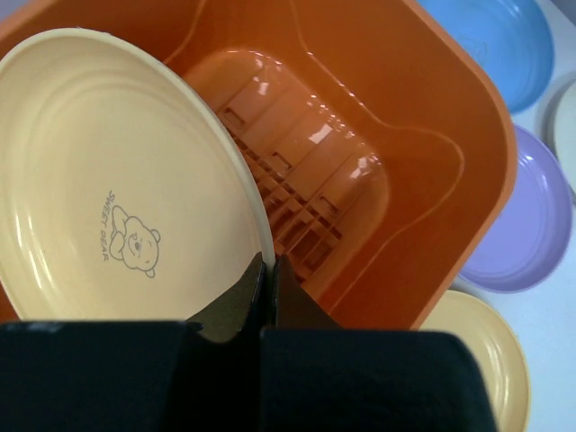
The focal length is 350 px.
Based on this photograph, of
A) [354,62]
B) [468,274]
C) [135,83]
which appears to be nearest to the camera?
[135,83]

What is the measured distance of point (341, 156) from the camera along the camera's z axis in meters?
0.358

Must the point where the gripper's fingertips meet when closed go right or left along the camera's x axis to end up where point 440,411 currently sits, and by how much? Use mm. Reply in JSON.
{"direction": "right", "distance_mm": 19}

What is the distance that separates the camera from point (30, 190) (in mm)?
194

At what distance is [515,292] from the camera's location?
15.46 inches

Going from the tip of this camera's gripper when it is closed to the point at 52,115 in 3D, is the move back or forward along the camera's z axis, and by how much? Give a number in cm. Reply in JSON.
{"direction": "forward", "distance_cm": 2.7}

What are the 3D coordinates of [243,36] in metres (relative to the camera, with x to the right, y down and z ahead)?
(-0.040, -0.168, 0.323)

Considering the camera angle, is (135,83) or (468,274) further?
(468,274)

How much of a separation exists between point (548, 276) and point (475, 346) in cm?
12.2

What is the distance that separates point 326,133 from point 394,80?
0.094 meters

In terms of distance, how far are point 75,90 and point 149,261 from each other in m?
0.090

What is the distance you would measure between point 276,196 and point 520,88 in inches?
13.74

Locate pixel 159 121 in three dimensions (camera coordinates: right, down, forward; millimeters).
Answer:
(-57, -44, 158)

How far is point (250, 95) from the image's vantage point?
34.6 centimetres

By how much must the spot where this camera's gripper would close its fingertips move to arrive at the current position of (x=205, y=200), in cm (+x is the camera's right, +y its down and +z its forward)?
(-3.0, -2.6, 0.9)

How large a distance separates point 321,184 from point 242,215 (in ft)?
0.695

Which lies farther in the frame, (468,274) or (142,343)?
(468,274)

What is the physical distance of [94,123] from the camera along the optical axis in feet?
0.568

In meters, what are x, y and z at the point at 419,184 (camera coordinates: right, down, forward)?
(0.119, -0.031, 0.314)

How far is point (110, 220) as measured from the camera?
18.5 centimetres

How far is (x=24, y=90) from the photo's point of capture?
167mm

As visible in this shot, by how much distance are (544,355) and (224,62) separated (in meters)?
0.474

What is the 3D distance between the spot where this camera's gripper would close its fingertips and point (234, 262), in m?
0.018

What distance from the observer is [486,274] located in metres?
0.393

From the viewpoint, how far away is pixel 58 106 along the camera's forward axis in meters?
0.173

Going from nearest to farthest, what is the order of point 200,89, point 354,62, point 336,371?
1. point 336,371
2. point 354,62
3. point 200,89

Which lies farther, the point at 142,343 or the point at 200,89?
the point at 200,89
